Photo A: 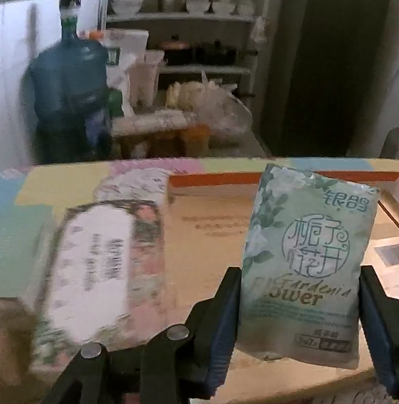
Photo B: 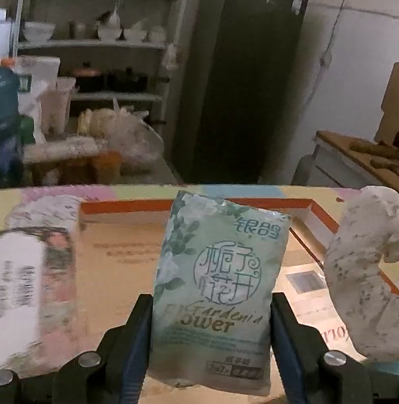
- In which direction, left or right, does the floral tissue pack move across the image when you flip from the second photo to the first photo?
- Right.
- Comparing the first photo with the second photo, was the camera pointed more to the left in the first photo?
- Yes.
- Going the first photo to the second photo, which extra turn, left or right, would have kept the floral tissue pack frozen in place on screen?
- Left.
